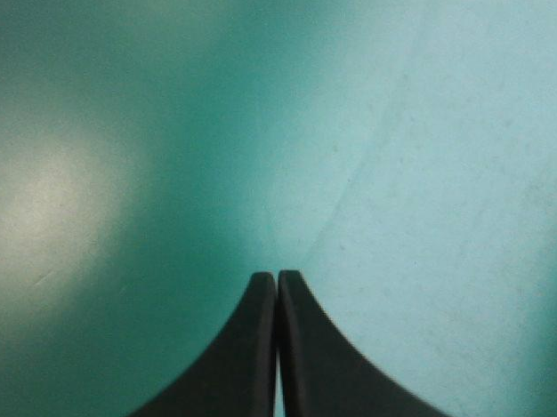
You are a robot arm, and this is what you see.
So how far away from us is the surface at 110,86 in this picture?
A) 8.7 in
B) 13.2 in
A) 8.7 in
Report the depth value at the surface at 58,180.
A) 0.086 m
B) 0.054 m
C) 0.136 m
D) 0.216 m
D) 0.216 m
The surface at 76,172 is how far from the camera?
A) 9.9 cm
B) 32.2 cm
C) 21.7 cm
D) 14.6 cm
C) 21.7 cm
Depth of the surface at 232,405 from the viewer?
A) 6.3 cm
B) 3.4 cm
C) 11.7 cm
A) 6.3 cm
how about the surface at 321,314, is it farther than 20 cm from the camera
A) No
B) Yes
A) No
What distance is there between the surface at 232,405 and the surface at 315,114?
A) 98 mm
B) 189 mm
B) 189 mm
